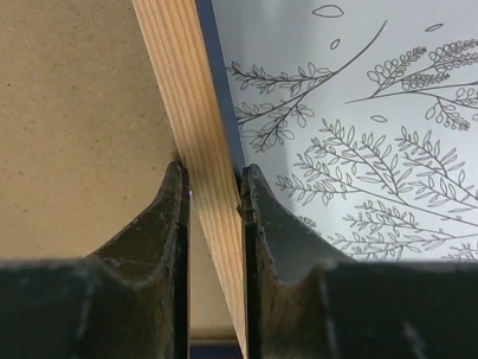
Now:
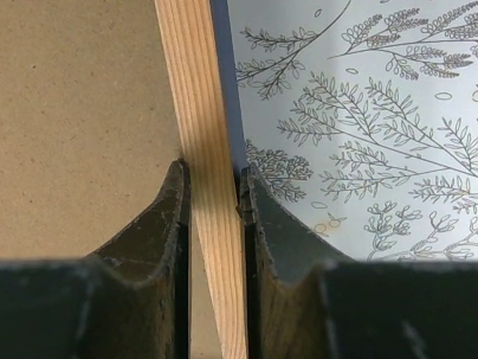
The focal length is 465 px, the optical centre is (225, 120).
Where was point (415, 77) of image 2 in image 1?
[465, 127]
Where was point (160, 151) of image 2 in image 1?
moved
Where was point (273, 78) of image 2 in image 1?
[271, 127]
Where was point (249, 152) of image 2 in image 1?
hidden
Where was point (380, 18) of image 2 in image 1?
[423, 52]
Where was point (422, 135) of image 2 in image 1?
[467, 195]
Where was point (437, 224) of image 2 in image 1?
hidden
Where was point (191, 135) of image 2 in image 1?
moved
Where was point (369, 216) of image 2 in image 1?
hidden
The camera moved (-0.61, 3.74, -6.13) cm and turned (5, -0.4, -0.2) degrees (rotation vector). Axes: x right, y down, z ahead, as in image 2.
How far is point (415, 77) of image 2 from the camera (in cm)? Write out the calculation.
In image 1: (465, 127)
Lens distortion: small
Without the rotation = (465, 127) rotated by (-5, 0.4, 0.2) degrees = (470, 169)
Shift in y = 169 − 77 = 92 px
Pixels from centre = 169 − 120 = 49 px
Depth = (focal length × move down − pixels from centre × move ahead) ÷ shift = (465 × 3.74 − 49 × (-6.13)) ÷ 92 = (1739.1 − (-300.37)) ÷ 92 = 2039.47 ÷ 92 = 22.2 cm
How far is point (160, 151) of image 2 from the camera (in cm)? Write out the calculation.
In image 1: it moved, so can't triangulate
Depth ≈ 15.1 cm
